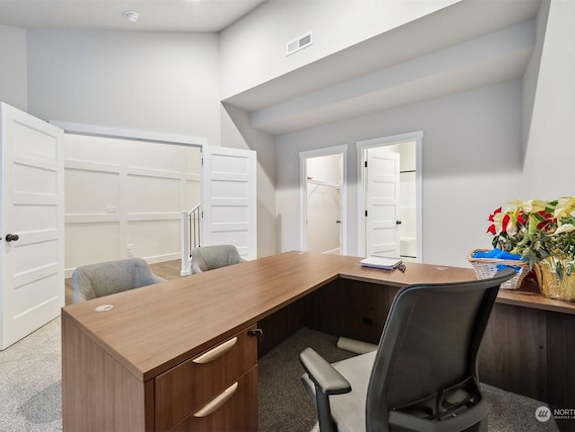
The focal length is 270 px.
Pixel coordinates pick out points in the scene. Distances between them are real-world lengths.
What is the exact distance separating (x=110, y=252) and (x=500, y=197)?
618 cm

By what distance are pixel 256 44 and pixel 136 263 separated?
10.0 ft

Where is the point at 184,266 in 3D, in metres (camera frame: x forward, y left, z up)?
(4.46, 1.67, -0.82)

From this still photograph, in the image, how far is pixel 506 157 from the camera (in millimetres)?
3061

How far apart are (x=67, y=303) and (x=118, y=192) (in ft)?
8.07

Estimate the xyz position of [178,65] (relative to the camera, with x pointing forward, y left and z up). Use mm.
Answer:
(3797, 1509, 2082)

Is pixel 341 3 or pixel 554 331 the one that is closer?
pixel 554 331

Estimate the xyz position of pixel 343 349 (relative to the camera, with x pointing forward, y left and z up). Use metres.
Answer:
(2.16, -0.44, -1.05)

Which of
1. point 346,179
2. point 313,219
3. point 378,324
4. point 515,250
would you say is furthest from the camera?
point 313,219

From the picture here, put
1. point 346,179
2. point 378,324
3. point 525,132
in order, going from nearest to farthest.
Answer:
point 378,324, point 525,132, point 346,179

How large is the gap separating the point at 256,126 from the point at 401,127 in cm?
223

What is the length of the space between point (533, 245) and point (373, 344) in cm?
128

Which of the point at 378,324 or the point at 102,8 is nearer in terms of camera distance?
the point at 378,324

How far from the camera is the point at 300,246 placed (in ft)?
15.7

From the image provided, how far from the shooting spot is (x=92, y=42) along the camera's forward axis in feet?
10.5

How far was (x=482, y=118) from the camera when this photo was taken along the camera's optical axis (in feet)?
10.5

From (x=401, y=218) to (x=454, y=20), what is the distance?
156 inches

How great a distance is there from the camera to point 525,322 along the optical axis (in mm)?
1636

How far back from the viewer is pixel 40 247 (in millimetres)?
2716

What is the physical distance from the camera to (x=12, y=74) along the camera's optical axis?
277 centimetres

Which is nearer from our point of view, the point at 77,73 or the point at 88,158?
the point at 77,73

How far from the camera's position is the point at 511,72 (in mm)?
2821

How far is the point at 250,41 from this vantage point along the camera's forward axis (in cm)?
362
